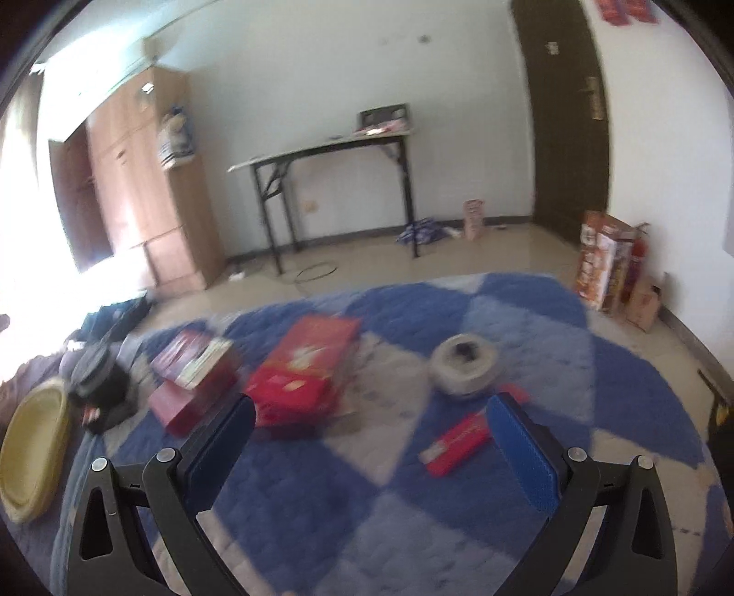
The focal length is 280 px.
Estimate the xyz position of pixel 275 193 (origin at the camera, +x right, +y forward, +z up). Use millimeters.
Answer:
(-700, 1802, 829)

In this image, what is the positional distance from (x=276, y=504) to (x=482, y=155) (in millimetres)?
2377

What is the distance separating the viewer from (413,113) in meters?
1.693

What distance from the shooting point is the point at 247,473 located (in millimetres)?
177

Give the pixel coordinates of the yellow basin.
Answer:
(32,440)

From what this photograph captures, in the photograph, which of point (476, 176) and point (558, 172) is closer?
point (558, 172)

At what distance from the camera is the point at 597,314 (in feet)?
0.795

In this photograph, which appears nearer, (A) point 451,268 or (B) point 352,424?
(B) point 352,424

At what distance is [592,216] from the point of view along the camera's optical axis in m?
0.865

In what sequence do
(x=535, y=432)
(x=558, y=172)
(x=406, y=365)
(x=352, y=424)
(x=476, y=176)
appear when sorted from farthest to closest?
(x=476, y=176) > (x=558, y=172) > (x=406, y=365) > (x=352, y=424) > (x=535, y=432)

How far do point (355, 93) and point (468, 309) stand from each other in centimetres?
205.1

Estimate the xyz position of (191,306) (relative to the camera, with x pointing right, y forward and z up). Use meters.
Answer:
(-1.287, 1.701, 0.027)

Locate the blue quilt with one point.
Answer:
[620, 349]

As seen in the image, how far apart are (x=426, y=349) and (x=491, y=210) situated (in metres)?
2.280

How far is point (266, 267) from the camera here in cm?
201.7

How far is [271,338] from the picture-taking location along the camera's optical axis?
30.5 cm

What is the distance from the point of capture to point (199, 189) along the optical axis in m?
1.776

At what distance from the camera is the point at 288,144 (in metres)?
1.783

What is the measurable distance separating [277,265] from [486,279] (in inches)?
69.28
